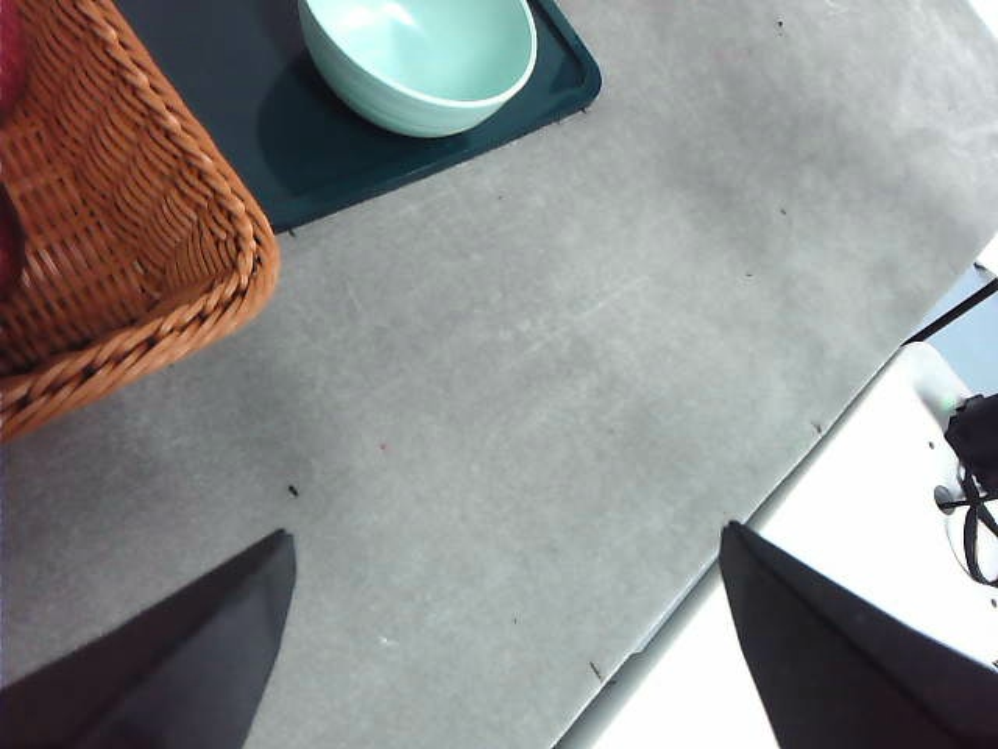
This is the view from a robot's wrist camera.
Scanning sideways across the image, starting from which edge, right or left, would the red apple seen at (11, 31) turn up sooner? left
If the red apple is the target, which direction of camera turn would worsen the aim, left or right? right
